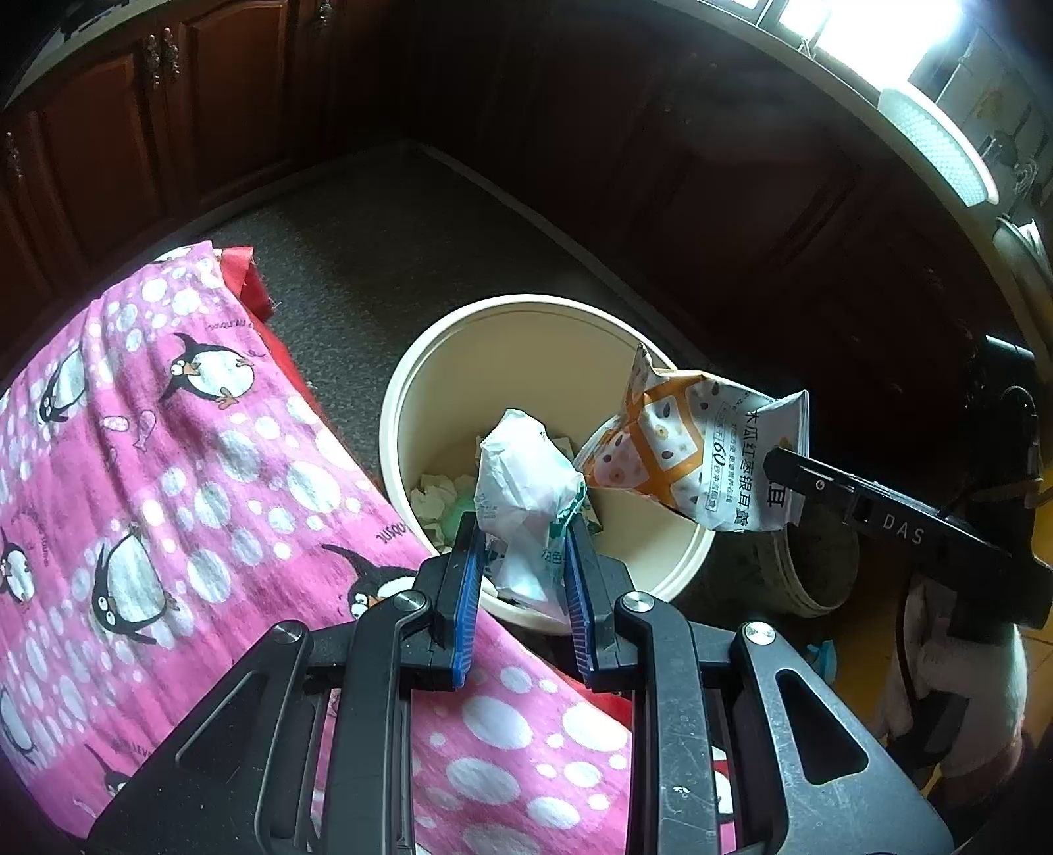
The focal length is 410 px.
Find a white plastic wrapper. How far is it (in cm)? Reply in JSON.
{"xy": [528, 491], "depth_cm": 10.6}
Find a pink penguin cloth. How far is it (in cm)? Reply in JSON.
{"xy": [181, 506], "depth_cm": 12.2}
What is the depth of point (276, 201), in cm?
92.1
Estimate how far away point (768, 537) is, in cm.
57.8
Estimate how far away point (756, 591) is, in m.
0.607
